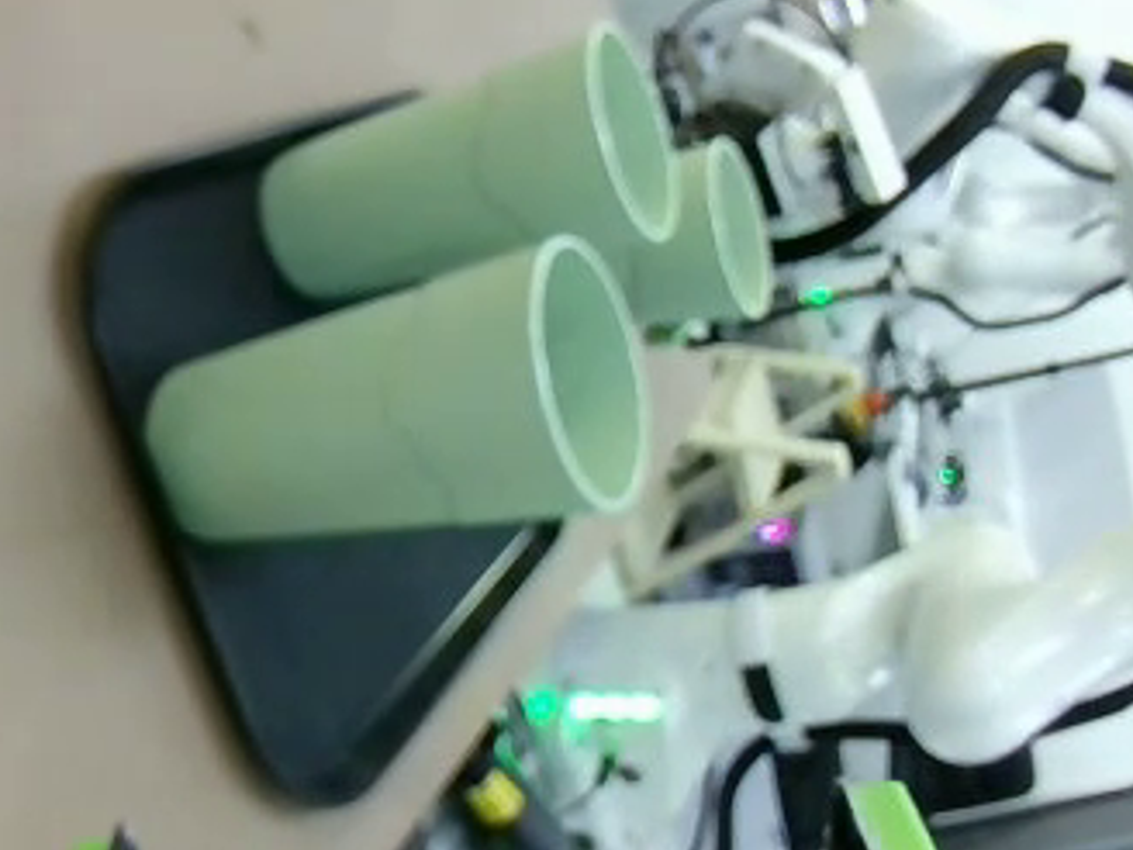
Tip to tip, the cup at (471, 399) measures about 0.17 metres.
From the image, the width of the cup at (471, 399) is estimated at 0.07 metres.
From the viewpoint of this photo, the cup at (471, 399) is 0.37 metres away.
